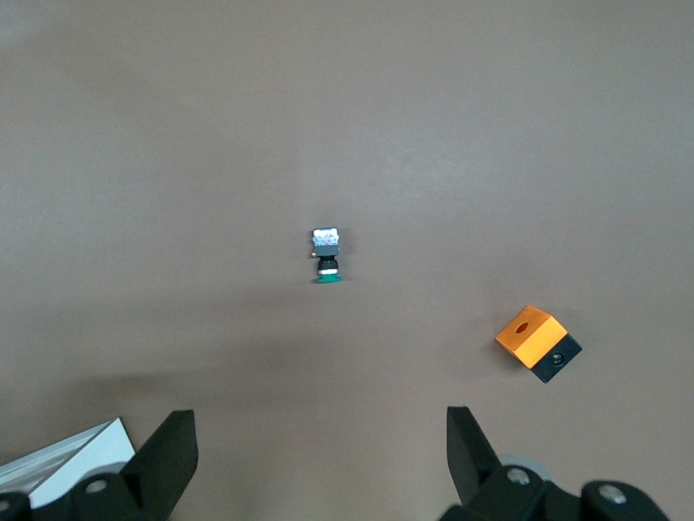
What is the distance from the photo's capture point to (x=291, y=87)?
2.000ft

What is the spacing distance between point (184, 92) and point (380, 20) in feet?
0.97

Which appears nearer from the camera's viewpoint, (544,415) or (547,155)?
(547,155)

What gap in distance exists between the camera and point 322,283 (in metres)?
0.62

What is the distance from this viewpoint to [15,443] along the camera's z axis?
664mm

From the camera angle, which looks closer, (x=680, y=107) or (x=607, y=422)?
(x=680, y=107)

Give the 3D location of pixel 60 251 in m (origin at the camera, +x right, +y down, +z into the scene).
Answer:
(-0.429, -0.014, 0.635)

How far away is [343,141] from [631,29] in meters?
0.44

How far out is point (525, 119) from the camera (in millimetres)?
613

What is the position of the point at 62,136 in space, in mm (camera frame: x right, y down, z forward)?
(-414, -181, 618)

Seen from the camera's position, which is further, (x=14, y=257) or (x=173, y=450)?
(x=14, y=257)

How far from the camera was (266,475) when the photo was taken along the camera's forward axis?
0.67m

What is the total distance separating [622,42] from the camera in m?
0.60

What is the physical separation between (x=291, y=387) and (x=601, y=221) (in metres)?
0.53

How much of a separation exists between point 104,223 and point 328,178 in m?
0.34

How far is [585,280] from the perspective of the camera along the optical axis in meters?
0.64

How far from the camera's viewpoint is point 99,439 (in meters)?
0.59
